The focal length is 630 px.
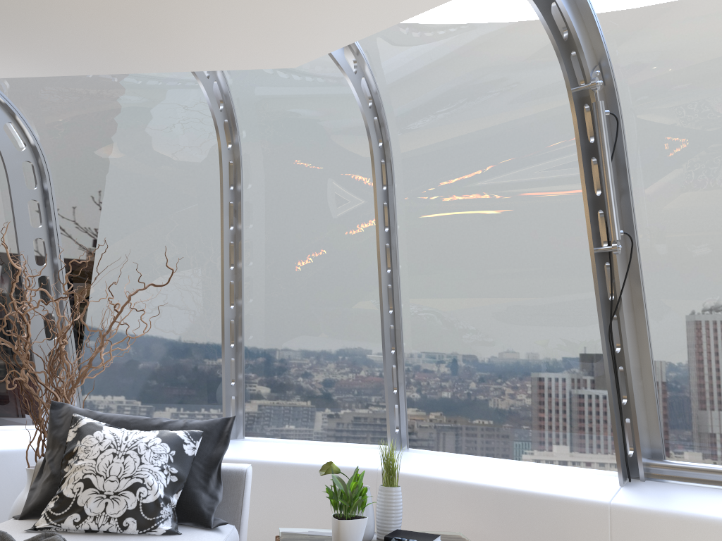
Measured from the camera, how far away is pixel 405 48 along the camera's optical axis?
12.6ft

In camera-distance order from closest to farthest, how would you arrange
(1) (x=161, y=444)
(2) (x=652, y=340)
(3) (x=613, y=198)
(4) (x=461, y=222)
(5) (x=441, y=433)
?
1. (1) (x=161, y=444)
2. (3) (x=613, y=198)
3. (2) (x=652, y=340)
4. (4) (x=461, y=222)
5. (5) (x=441, y=433)

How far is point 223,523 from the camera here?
10.0 feet

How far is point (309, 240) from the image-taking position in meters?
4.70

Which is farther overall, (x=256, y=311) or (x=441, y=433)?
(x=256, y=311)

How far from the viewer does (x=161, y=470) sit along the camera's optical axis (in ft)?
9.69

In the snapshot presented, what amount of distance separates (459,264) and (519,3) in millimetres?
1669

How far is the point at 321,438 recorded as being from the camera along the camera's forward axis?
4.83m

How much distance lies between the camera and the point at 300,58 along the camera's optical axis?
135 inches

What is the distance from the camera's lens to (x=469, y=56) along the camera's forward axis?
3.77 metres

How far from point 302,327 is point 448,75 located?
2.12m

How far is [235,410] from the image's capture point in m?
4.86

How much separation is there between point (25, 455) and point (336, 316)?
2395 millimetres

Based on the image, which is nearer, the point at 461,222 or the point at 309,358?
the point at 461,222

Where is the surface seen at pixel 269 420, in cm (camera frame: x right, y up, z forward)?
(-71, -117, 488)

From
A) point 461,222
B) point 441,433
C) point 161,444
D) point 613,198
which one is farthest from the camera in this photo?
point 441,433

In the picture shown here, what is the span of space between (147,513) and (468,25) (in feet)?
10.0

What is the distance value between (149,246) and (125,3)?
2238 mm

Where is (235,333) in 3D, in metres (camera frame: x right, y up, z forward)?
(-0.97, -0.48, 4.80)

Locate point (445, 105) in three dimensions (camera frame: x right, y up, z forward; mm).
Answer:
(550, 1079, 4082)

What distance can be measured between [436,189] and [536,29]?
1.24 m

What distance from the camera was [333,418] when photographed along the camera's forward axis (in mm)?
4803

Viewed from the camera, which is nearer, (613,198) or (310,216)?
(613,198)
